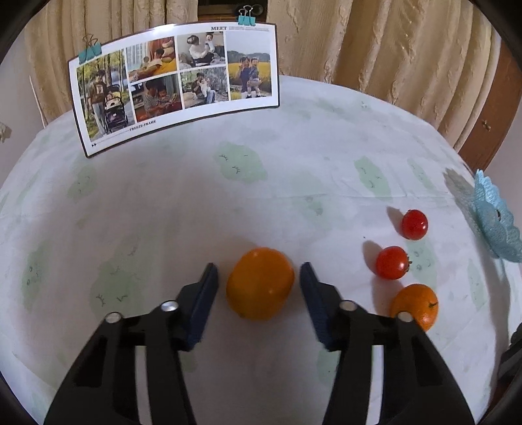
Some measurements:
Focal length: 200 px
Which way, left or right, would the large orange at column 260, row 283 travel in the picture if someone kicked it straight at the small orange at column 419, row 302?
right
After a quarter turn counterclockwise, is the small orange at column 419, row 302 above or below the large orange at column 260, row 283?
above
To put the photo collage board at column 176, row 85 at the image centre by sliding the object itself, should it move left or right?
right
